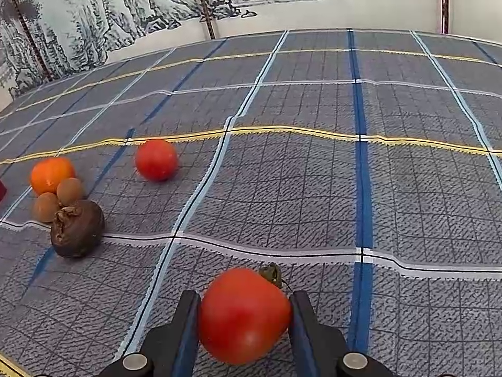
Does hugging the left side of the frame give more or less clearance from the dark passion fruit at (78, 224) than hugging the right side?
less
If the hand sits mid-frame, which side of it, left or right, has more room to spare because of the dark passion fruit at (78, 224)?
right
